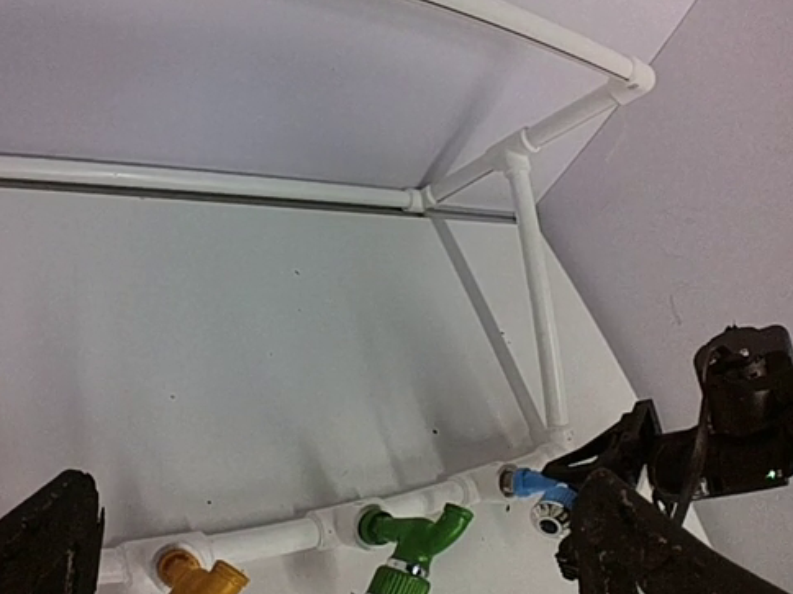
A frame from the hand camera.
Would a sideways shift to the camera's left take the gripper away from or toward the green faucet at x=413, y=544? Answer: away from
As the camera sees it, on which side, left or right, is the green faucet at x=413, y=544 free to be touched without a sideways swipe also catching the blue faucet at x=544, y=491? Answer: left
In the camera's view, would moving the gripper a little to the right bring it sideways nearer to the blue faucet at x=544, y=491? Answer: yes
